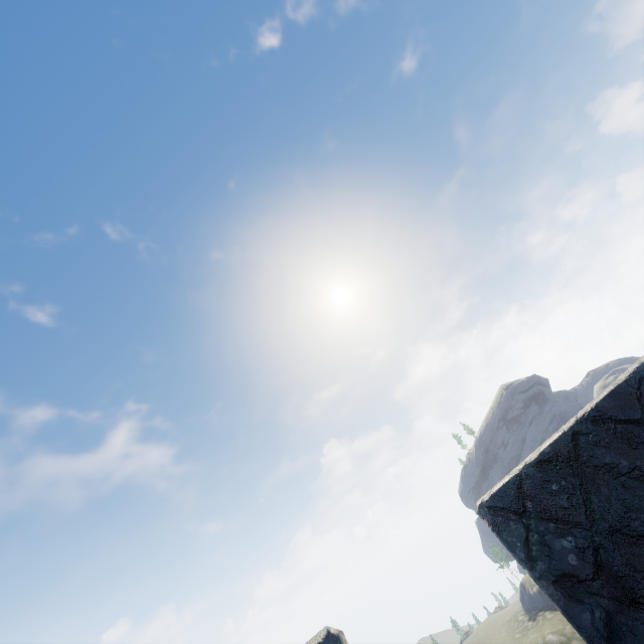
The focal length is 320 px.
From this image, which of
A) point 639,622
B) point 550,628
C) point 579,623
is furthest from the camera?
point 550,628

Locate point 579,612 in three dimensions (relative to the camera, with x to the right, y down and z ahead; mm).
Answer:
(1199, 1354, 1502)

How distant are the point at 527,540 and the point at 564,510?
245mm

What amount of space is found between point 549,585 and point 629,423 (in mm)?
887

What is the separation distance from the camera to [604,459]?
1595mm

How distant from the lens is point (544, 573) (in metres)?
1.61

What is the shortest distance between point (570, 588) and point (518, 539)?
25 centimetres

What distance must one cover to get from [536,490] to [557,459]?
7.9 inches

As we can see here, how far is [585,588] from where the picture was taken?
1.51 m

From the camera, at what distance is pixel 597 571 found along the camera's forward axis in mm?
1506

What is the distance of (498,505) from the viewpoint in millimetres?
1787

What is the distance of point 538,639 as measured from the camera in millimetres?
73812

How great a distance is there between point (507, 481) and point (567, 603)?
1.76 feet

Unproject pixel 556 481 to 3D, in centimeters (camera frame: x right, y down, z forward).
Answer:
(122, 83, 167)

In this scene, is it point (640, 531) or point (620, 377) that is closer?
point (640, 531)

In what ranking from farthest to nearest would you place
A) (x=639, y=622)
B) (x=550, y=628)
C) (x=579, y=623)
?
(x=550, y=628) → (x=579, y=623) → (x=639, y=622)

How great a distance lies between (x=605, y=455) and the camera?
160 cm

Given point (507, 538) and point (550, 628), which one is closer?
point (507, 538)

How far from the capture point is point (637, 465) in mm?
1524

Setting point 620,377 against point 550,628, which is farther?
point 550,628

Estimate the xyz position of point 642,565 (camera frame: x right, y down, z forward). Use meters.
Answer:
(1.42, 1.08, 1.43)

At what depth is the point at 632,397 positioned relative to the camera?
1.60m

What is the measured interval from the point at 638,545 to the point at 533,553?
433 millimetres
